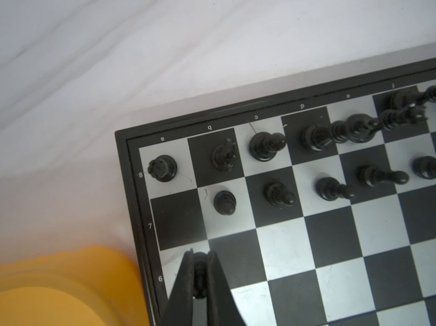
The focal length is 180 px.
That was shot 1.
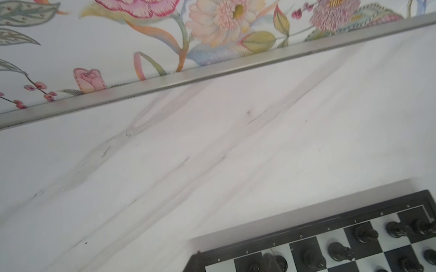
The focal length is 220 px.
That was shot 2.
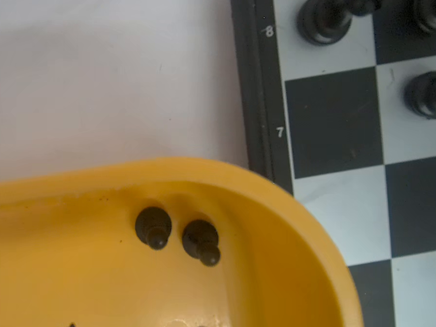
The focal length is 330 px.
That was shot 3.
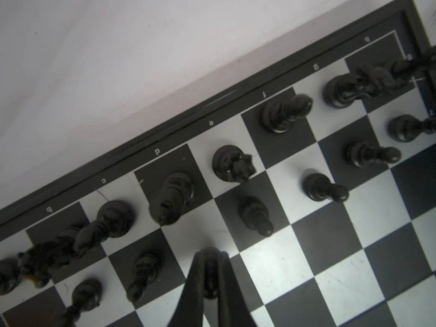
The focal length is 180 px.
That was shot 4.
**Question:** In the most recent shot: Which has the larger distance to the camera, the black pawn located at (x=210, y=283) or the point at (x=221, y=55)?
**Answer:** the point at (x=221, y=55)

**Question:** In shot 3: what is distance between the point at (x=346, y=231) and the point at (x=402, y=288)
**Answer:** around 33 mm

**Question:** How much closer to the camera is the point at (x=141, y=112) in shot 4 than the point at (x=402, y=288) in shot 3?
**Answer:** 29 mm

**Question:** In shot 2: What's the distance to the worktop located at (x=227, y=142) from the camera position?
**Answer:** around 346 mm

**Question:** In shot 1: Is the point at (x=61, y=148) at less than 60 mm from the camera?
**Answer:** nope

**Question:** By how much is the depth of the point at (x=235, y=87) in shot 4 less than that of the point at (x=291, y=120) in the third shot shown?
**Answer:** 28 mm

